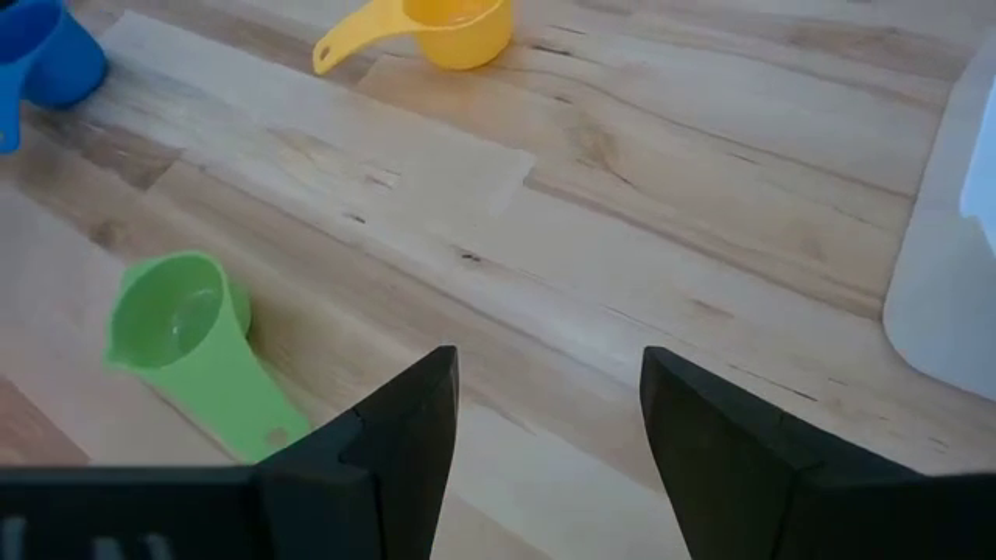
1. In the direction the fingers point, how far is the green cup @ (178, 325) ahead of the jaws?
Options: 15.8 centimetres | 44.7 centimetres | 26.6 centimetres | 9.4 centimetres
15.8 centimetres
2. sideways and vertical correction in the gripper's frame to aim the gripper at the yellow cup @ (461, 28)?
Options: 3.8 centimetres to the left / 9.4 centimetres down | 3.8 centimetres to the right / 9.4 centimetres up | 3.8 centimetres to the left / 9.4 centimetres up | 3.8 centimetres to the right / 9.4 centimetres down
3.8 centimetres to the left / 9.4 centimetres up
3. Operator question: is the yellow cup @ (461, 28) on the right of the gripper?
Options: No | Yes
No
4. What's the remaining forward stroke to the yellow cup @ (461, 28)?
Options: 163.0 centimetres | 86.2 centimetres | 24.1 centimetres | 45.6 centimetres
24.1 centimetres
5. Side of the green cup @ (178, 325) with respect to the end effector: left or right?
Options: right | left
left
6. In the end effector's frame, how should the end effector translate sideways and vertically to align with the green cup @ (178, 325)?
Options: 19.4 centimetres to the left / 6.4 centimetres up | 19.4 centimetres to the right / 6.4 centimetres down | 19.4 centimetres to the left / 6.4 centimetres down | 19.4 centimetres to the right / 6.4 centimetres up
19.4 centimetres to the left / 6.4 centimetres down
